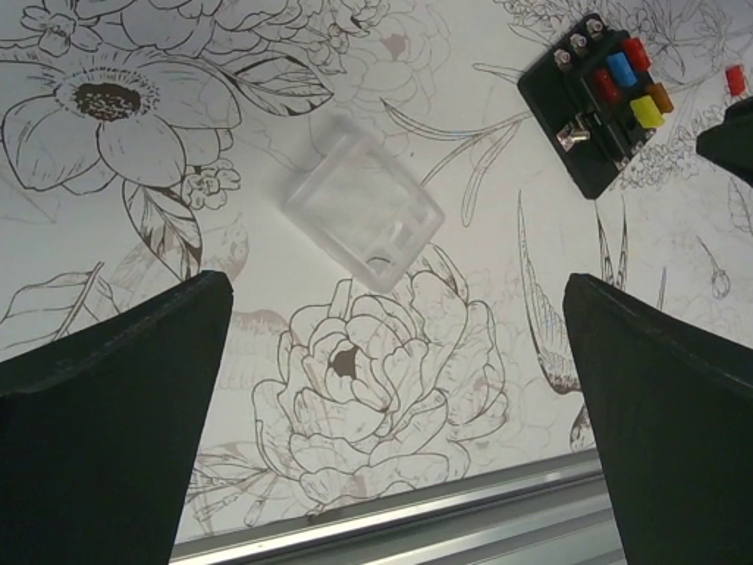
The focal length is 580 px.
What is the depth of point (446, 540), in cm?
31.0
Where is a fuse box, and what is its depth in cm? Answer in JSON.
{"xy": [596, 103], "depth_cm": 31.0}
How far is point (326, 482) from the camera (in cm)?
27.5
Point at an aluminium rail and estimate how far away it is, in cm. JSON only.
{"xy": [414, 515], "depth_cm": 30.1}
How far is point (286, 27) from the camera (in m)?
0.253
